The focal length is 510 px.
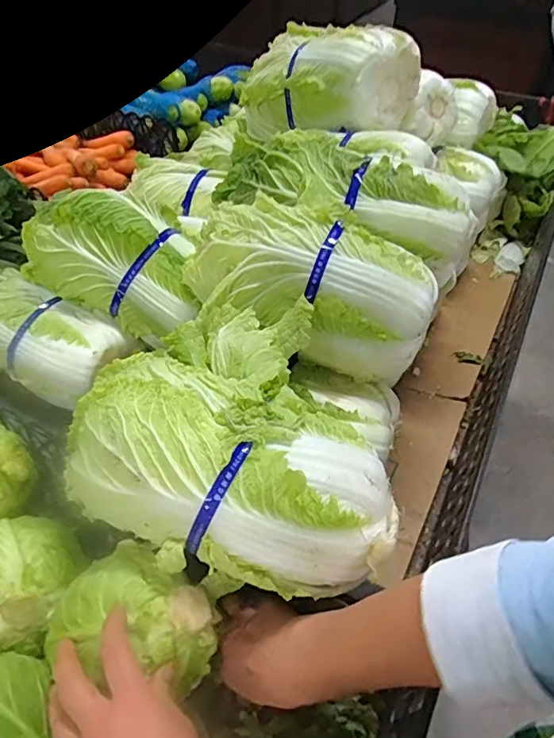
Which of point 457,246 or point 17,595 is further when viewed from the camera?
point 457,246

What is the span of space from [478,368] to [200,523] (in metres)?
0.52

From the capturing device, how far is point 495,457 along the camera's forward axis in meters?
1.60

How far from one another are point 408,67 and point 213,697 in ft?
3.06

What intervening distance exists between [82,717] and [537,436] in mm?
1680

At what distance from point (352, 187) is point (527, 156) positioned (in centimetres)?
58.2

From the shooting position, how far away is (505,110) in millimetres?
1102

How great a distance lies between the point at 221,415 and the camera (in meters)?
0.42

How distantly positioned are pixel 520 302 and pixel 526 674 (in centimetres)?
63.8

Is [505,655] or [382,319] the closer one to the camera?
[505,655]

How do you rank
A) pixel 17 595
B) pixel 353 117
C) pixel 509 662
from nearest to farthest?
pixel 509 662 < pixel 17 595 < pixel 353 117

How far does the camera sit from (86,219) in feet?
2.10

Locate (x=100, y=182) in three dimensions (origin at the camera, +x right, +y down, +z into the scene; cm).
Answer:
(-39.2, -41.3, 112.1)

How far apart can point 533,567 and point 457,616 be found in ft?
0.18

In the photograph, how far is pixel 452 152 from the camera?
3.311 ft

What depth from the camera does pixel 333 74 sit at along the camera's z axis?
32.20 inches

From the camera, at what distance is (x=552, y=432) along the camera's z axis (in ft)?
5.58

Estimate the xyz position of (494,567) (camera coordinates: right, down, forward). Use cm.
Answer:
(12.7, 11.6, 29.4)

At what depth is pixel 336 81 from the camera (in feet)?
2.69

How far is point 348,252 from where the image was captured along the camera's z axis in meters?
0.54

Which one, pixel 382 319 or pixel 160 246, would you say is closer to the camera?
pixel 382 319

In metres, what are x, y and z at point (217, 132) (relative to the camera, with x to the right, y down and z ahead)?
(-0.120, -0.481, 1.025)

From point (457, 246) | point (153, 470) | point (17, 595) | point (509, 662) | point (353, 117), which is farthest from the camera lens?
point (353, 117)
